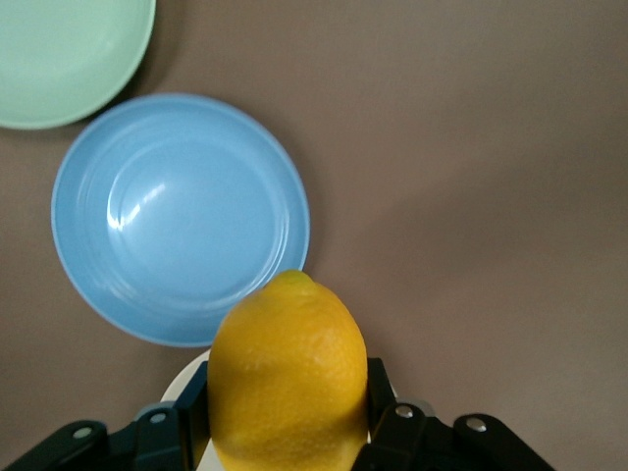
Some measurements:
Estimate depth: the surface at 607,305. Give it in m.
I'd say 0.344 meters.
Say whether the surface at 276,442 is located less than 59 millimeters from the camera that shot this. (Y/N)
N.
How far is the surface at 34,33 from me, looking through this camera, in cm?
It's about 27.7 centimeters away.
